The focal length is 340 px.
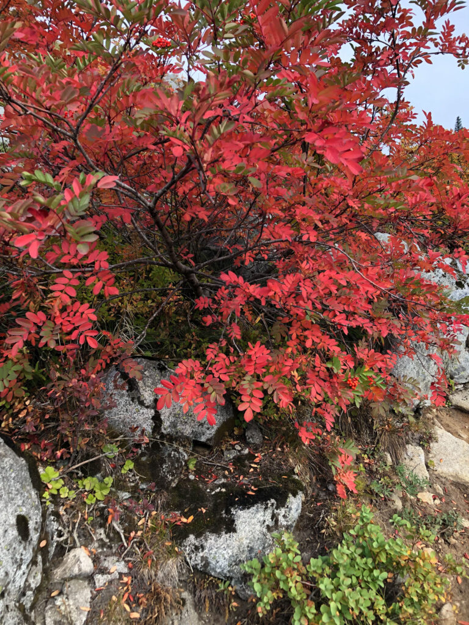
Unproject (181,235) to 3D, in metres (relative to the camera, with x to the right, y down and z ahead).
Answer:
(-0.37, -0.53, 2.35)

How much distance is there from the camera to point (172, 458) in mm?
2352

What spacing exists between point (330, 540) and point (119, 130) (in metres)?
2.71

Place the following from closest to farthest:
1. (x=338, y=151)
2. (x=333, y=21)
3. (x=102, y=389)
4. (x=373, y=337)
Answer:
(x=338, y=151) < (x=333, y=21) < (x=102, y=389) < (x=373, y=337)

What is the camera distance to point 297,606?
1.77 metres

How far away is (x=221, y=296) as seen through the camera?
2189mm

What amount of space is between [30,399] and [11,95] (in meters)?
1.78

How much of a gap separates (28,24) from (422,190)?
225 cm

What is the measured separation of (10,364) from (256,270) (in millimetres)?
1979

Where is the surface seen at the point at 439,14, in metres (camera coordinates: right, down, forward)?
(1.25, -1.82, 2.05)

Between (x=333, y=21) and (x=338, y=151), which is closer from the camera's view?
(x=338, y=151)

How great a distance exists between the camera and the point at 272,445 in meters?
2.63

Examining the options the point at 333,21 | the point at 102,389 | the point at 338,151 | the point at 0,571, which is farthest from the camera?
the point at 102,389

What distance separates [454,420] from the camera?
147 inches

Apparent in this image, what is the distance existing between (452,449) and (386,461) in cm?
85

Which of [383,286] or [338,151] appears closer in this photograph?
[338,151]

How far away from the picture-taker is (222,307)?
205cm

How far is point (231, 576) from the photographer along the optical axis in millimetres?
1997

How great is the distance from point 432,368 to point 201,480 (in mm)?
2791

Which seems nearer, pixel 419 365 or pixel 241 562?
pixel 241 562

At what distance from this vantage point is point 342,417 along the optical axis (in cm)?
312

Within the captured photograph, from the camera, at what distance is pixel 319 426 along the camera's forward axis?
2652mm

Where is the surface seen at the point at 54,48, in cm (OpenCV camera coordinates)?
(-111, -163, 208)
